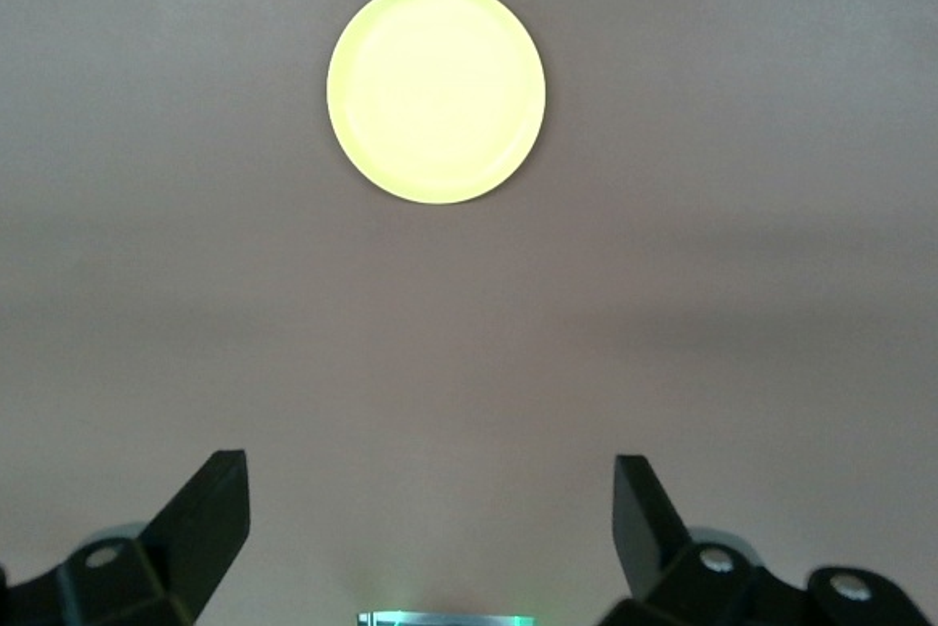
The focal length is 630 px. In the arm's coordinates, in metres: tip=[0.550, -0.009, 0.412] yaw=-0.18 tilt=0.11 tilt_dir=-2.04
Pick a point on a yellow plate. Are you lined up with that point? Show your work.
Yellow plate: pixel (436, 84)
Where the gripper would land: (476, 209)
Offset right in the picture ≈ -0.033 m
Offset up in the picture ≈ 0.111 m
Picture right, in the arm's axes = (cos(yaw), sin(yaw)) = (cos(-0.18), sin(-0.18)) = (0.984, -0.179)
Picture up, in the arm's axes = (-sin(yaw), cos(yaw)) = (0.179, 0.984)
Move = offset right · picture right + offset up · picture up = -0.033 · (0.984, -0.179) + 0.111 · (0.179, 0.984) = (-0.013, 0.115) m
Target = tip + move = (0.550, -0.009) + (-0.013, 0.115) = (0.537, 0.106) m
Distance to move = √((-0.013)² + 0.115²) = 0.116 m
Lined up (within 0.02 m)? 0.116 ≥ 0.02, so no
